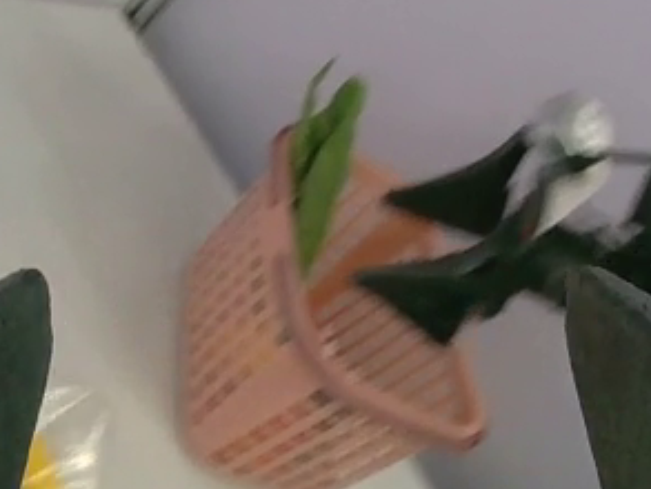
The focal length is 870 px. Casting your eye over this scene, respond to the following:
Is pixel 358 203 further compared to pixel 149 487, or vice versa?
pixel 358 203

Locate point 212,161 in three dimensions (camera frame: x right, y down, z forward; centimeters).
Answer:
(-12.6, -9.3, 95.7)

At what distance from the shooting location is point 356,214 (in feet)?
2.756

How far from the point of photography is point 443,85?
34.76 inches

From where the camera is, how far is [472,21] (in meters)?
0.857

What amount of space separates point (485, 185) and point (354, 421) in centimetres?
18.9

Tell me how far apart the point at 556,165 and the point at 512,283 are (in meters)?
0.076

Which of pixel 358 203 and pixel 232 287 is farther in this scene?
pixel 358 203

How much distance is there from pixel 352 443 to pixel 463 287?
0.563 ft

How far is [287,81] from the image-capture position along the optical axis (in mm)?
979

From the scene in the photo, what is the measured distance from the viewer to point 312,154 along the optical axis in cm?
71.7

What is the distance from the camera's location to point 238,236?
728 mm

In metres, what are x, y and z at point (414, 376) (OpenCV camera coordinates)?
(0.077, 0.113, 0.760)

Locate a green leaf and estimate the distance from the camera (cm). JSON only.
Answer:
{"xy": [325, 161], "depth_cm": 72.2}

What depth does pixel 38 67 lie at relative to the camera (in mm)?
836

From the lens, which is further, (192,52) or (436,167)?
(192,52)

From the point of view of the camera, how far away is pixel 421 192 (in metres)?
0.625

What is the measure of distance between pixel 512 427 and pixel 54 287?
481 millimetres
